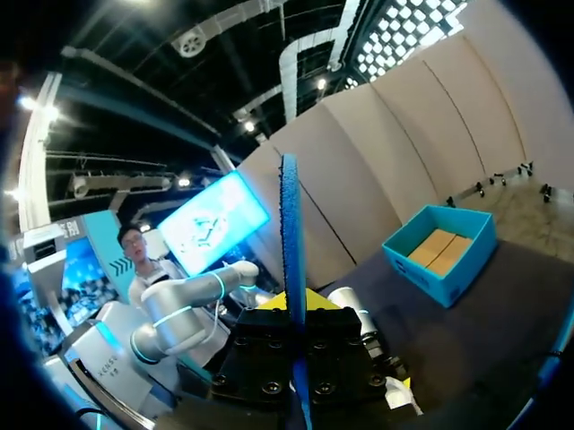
### How far does the point at [326, 267] lie from the point of view of this shot?
A) 2.13 meters
B) 0.72 meters
C) 3.65 meters
D) 1.24 meters
A)

### At what distance from the camera does the point at [218, 116] appear?
A) 9.72 meters
B) 4.69 meters
B)

### How far does the point at [395, 128] lie from the point of view of this shot?
A) 1.14 meters
B) 1.77 meters
B)

### So how far is the point at [326, 208] from the point at [265, 242]?
A) 1.64 meters
B) 0.78 meters
C) 0.18 meters
D) 0.37 meters
B)

